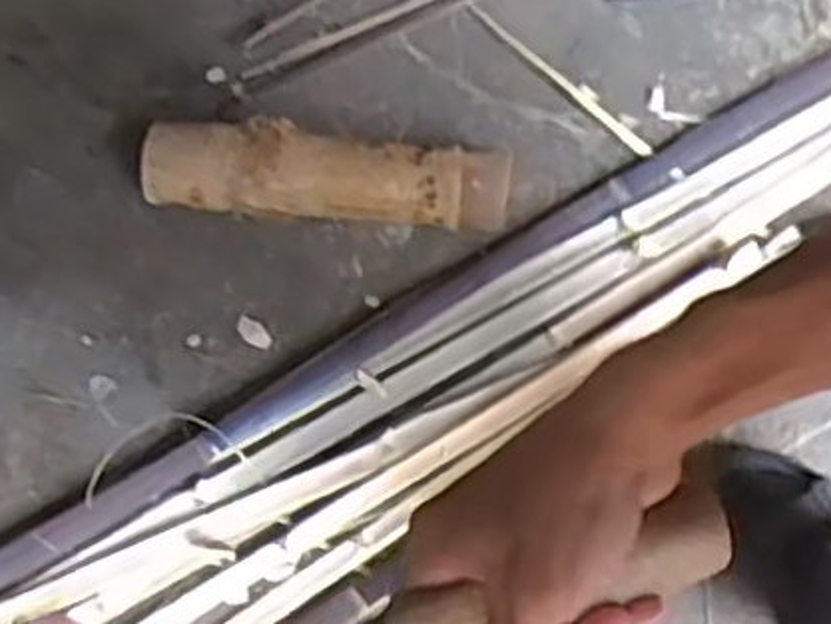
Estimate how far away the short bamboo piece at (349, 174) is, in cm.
109.9
